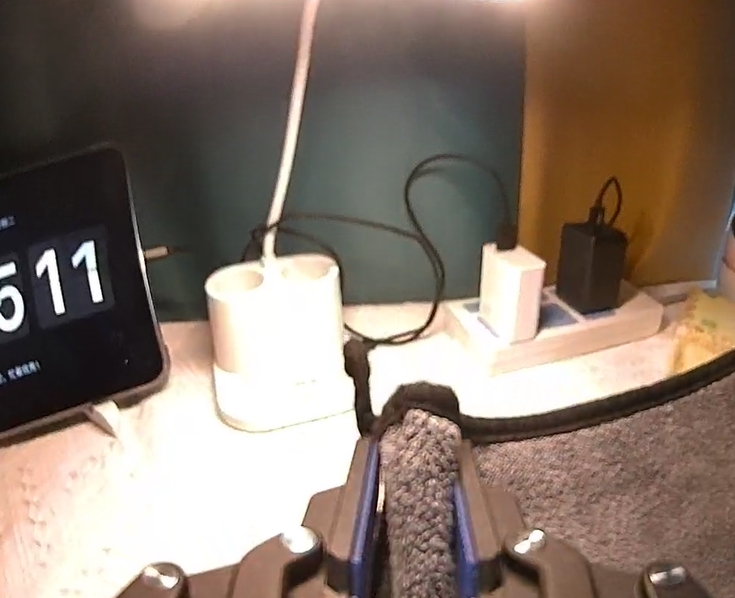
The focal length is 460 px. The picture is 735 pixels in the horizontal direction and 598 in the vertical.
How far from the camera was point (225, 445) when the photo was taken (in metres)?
0.256

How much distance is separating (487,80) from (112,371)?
1.108 ft

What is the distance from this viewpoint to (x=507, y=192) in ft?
1.169

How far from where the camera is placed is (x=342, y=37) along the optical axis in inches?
10.60

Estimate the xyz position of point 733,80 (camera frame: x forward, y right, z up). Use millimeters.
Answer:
(284, 334, 220)

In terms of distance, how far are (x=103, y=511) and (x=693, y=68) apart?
0.532 meters

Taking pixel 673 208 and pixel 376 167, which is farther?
pixel 673 208

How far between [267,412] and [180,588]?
0.214 m

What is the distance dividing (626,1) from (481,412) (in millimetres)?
348

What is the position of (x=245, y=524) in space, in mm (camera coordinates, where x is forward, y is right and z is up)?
(204, -65, -113)

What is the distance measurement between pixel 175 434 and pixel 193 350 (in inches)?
3.72

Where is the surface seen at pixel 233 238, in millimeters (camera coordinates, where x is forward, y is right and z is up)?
(340, -104, 48)

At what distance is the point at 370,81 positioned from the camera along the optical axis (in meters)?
0.288

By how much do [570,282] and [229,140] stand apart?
0.938 feet

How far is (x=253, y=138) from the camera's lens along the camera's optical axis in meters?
0.303

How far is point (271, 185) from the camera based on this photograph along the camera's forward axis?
1.044 ft

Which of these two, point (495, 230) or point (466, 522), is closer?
point (466, 522)

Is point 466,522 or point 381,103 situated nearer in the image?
point 466,522

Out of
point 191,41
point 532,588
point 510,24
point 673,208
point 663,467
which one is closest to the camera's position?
point 532,588

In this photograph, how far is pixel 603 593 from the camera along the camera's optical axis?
6.0cm

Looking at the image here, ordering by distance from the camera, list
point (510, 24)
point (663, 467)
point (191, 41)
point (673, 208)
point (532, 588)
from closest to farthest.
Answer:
point (532, 588)
point (663, 467)
point (191, 41)
point (510, 24)
point (673, 208)

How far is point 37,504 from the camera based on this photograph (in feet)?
0.654

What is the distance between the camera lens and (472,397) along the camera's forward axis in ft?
0.959
